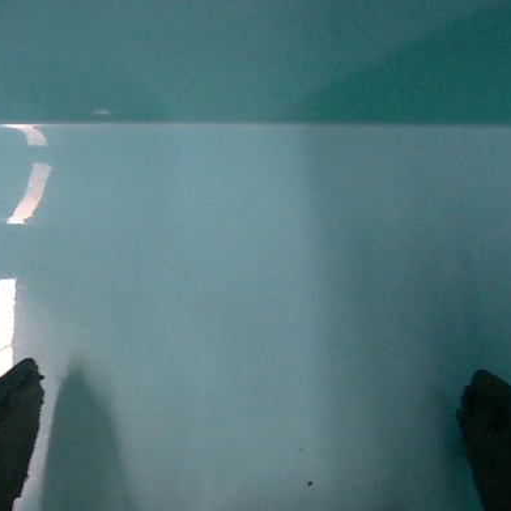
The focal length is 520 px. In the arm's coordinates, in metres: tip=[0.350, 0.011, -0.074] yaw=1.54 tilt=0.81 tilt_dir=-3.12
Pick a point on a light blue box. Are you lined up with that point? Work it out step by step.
Light blue box: at (195, 264)
Going straight down, the gripper lands at: (248, 380)
Offset right in the image ≈ -0.011 m
Offset up in the image ≈ 0.025 m
Image right, in the arm's axes = (cos(yaw), sin(yaw)) = (cos(1.54), sin(1.54)) = (0.031, 1.000)
Image up, in the arm's axes = (-sin(yaw), cos(yaw)) = (-1.000, 0.031)
Move = offset right · image right + offset up · image up = -0.011 · (0.031, 1.000) + 0.025 · (-1.000, 0.031) = (-0.025, -0.010) m
Target = tip + move = (0.350, 0.011) + (-0.025, -0.010) = (0.325, 0.001) m
Distance to move = √((-0.025)² + (-0.010)²) = 0.027 m
Lined up (within 0.02 m)? 0.027 ≥ 0.02, so no
